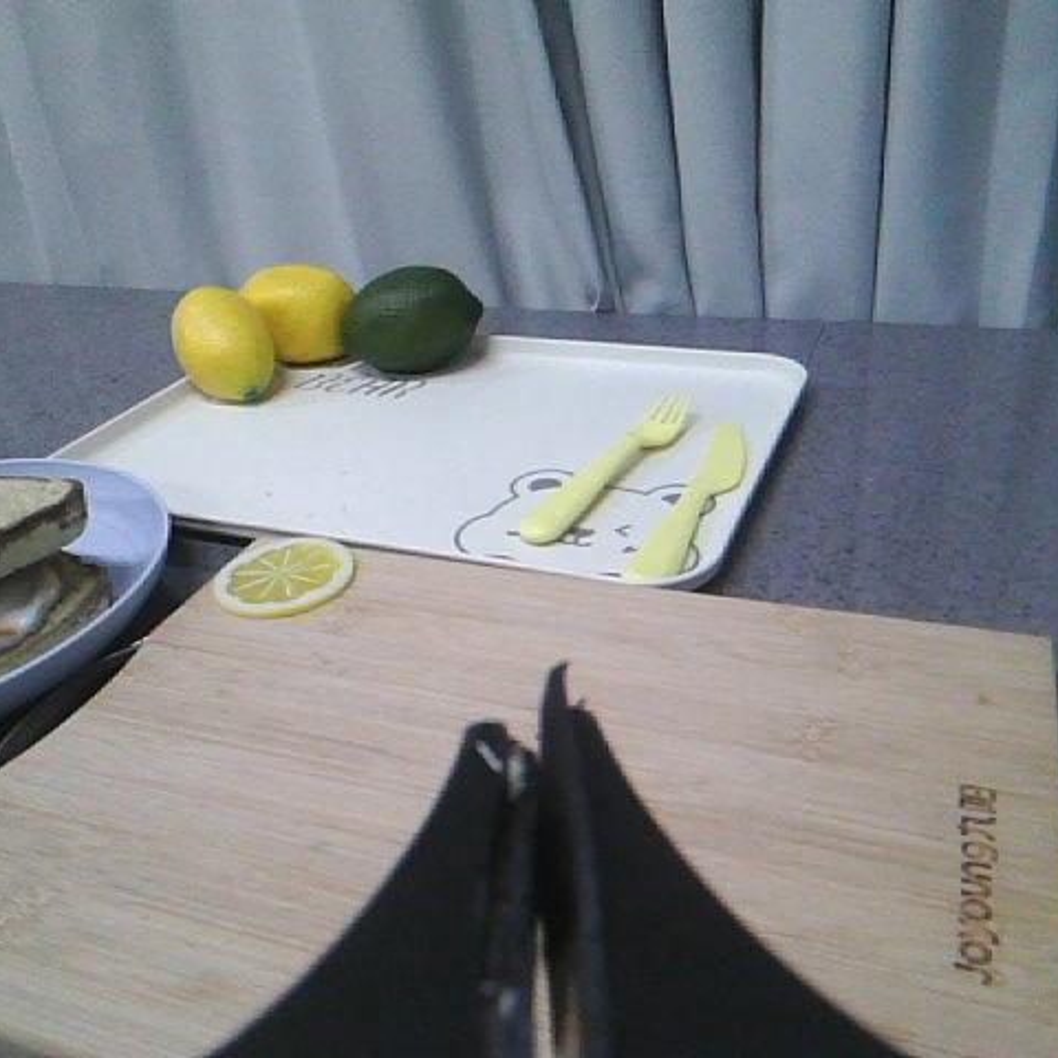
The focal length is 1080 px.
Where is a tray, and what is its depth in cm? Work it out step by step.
Location: (428, 463)
Edges: (97, 427), (761, 473)
Span in the image = √((761 - 97)² + (473 - 427)²) = 666 px
True span ≈ 37.5 cm
Depth = focal length × true span / span in the image = 1080 × 37.5 / 666 = 60.8 cm
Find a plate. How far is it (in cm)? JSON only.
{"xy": [131, 523], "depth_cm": 51.4}
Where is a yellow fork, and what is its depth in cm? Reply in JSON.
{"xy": [547, 523], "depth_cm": 49.8}
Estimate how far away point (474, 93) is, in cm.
74.5
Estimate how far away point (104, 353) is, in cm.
77.9
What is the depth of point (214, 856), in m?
0.323
